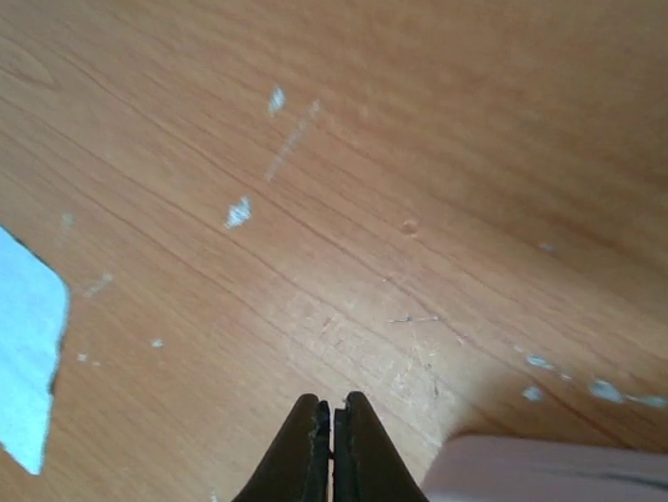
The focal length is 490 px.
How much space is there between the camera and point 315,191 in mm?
144

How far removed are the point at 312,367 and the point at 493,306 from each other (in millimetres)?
62

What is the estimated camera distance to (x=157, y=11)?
0.158m

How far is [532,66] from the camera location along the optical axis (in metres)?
0.110

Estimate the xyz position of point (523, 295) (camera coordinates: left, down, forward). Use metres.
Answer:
(-0.047, 0.011, 0.122)

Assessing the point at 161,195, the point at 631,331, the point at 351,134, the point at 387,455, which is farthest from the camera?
the point at 161,195

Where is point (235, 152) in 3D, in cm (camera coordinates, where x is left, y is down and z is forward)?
(3.1, -3.1, 15.5)

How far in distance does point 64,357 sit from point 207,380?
92 mm

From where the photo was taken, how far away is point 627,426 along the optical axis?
117 mm

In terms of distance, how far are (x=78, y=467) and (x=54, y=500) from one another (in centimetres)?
4.1

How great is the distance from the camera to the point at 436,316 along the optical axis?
0.441 feet

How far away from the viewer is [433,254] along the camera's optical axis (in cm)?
13.1

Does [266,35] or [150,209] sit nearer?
[266,35]

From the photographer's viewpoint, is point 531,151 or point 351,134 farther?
point 351,134

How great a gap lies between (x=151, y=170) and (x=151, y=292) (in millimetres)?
48

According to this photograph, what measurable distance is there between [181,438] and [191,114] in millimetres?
129

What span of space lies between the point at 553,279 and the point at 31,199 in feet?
0.703

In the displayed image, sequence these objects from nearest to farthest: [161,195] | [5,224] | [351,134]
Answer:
1. [351,134]
2. [161,195]
3. [5,224]

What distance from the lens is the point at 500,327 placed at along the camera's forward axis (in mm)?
127

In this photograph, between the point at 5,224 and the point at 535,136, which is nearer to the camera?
the point at 535,136

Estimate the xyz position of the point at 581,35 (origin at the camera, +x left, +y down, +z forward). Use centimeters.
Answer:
(-5.3, -4.6, 10.5)

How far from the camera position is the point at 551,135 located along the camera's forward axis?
0.366 feet

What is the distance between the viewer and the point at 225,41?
148 millimetres
